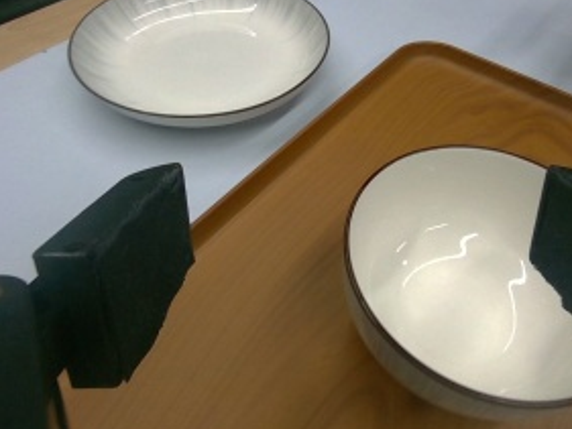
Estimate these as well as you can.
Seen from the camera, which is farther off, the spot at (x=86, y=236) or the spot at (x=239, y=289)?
the spot at (x=239, y=289)

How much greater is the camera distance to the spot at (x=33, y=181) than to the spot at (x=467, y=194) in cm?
~7.7 centimetres

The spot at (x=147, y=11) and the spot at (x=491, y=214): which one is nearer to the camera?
the spot at (x=491, y=214)

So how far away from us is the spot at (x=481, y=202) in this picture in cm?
~20.7 centimetres

